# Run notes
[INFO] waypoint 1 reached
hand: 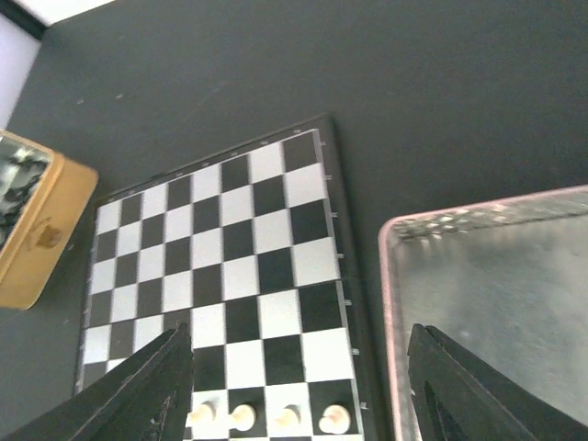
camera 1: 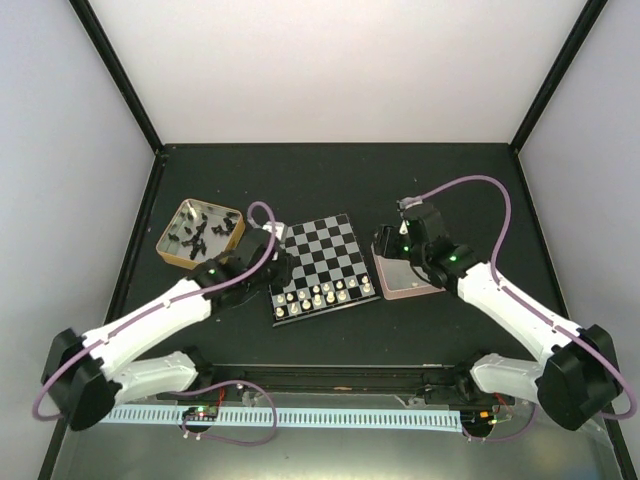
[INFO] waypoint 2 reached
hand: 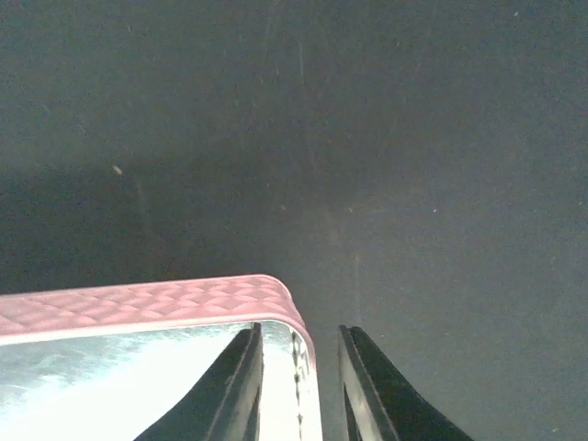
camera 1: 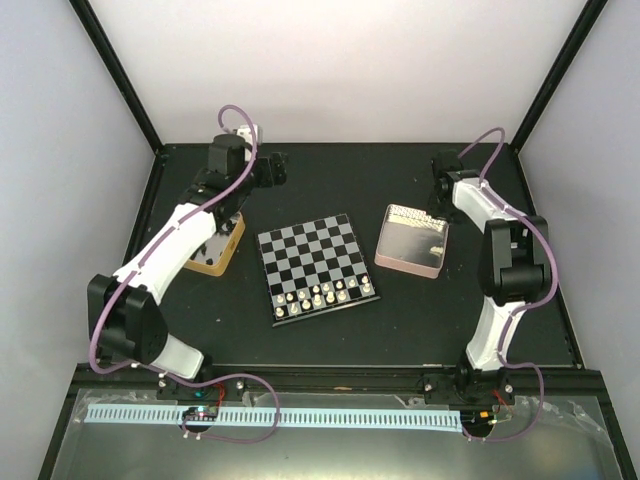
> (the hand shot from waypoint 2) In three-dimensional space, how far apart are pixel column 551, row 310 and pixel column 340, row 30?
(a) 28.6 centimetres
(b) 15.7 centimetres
b
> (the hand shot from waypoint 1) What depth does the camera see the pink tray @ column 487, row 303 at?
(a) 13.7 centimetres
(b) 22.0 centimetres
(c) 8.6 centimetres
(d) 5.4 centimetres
b
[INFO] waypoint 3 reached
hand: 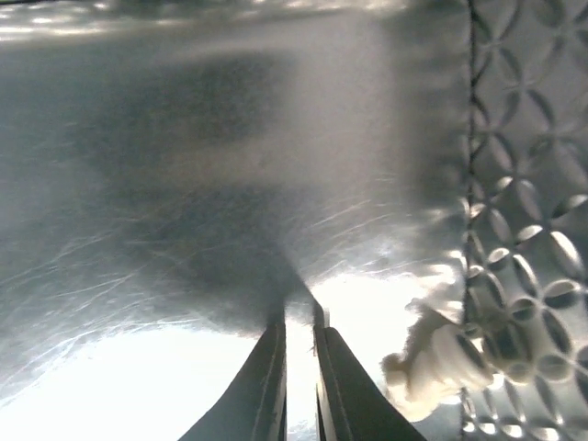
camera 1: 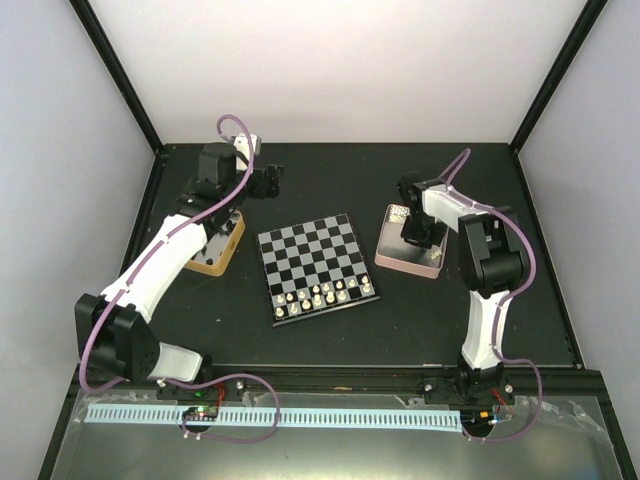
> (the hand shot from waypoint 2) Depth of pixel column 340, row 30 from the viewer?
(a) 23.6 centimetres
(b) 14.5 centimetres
b
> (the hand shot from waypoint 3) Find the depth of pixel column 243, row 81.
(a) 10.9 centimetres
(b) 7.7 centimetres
b
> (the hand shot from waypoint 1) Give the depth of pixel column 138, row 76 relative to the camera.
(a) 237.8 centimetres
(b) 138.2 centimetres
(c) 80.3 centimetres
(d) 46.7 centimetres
d
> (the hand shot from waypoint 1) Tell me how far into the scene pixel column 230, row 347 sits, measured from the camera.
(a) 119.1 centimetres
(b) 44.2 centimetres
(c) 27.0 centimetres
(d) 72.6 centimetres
c
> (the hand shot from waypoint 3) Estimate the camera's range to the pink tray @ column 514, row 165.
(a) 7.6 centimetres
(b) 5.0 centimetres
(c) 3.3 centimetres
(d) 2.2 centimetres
a
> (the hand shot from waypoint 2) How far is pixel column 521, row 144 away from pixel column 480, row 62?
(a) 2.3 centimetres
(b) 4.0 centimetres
b
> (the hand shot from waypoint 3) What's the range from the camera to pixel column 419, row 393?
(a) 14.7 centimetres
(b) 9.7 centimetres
b
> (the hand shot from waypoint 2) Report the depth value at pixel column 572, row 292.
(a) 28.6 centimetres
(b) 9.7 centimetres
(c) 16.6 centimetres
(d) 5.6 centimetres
c
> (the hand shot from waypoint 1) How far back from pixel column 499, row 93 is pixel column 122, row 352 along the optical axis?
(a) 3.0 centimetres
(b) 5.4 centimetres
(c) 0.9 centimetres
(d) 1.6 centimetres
b
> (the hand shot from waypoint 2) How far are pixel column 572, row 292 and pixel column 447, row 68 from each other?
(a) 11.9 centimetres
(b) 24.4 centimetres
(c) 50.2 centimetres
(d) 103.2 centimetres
a
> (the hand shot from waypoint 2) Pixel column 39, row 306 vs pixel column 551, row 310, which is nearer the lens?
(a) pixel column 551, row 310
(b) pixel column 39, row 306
b
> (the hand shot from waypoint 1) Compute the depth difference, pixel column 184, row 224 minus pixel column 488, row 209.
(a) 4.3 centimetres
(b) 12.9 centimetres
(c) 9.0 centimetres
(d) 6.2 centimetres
b
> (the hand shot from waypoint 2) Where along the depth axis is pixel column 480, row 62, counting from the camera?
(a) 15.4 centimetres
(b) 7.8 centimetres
a
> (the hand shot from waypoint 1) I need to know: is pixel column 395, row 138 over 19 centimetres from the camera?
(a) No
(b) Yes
b
